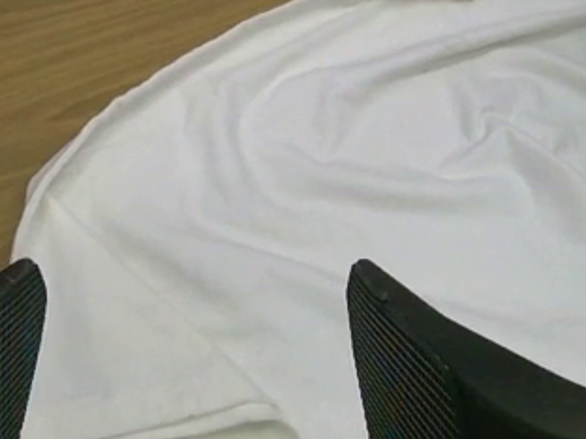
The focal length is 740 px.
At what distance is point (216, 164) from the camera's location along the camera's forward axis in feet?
1.405

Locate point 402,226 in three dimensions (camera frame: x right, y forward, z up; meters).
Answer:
(0.064, 0.441, -0.003)

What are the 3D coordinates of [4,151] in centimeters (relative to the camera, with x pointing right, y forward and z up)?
(-16.5, 40.5, 3.9)

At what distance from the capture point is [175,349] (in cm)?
37.3

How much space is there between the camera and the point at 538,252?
45.4cm

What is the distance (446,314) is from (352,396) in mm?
75

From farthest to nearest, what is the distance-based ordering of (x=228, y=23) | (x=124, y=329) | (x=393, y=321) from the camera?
(x=228, y=23) > (x=124, y=329) > (x=393, y=321)

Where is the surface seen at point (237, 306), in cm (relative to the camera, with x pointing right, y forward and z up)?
(-3.0, 39.2, -4.6)

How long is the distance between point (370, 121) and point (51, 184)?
0.203m

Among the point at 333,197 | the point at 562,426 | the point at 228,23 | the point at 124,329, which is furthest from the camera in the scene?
the point at 228,23

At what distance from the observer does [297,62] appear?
480 mm

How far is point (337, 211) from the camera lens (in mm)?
435

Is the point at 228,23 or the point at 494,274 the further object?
the point at 228,23

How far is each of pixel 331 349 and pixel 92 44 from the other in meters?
0.239

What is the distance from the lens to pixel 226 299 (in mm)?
393

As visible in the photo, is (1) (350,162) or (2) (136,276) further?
(1) (350,162)

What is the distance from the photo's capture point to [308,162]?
0.445 m

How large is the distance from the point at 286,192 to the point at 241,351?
3.95 inches

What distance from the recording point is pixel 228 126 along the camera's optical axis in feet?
1.450

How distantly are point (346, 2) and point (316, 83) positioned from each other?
0.080 metres

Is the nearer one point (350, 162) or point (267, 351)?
point (267, 351)

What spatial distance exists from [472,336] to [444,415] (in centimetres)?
1.9

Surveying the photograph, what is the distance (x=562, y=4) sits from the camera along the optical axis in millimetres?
565
